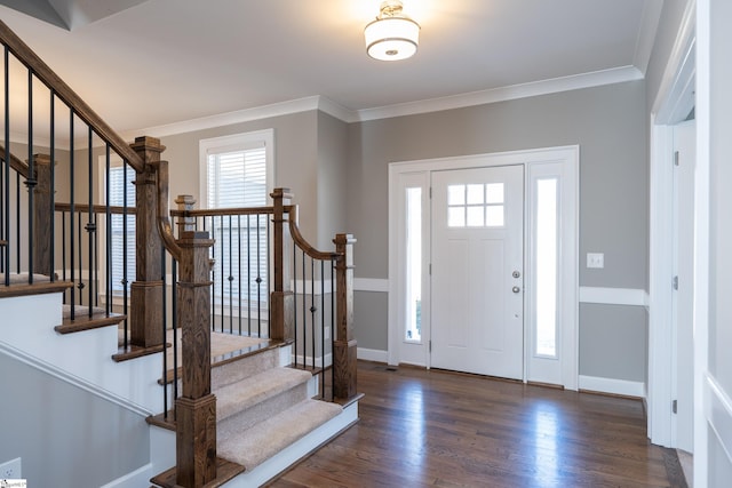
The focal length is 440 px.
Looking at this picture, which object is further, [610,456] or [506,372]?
[506,372]

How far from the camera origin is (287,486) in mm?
2357

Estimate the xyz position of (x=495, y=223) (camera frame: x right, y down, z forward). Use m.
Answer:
(1.21, -0.19, 4.12)

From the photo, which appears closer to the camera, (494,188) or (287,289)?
(287,289)

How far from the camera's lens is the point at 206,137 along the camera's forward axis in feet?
16.7

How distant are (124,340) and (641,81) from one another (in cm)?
419

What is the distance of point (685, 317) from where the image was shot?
265 centimetres

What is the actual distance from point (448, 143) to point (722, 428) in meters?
3.52

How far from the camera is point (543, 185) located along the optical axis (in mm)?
3951

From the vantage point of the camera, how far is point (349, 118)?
4.79 meters

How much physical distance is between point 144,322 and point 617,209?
3.61 metres

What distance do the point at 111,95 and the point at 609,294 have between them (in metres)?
4.88

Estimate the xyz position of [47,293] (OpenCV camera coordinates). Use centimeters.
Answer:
(-144, 22, 199)

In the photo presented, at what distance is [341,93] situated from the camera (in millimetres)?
4176

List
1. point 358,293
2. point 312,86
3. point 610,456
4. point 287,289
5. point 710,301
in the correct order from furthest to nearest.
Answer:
point 358,293 > point 312,86 > point 287,289 > point 610,456 > point 710,301

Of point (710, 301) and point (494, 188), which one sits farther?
point (494, 188)

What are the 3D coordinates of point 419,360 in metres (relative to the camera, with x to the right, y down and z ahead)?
(0.54, 1.19, 4.50)

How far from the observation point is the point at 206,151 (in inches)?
200

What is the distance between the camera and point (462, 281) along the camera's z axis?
168 inches

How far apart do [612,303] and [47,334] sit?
3.90 m

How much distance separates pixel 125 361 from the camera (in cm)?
229

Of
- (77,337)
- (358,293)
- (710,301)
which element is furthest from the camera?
(358,293)

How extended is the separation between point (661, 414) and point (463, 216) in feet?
7.25
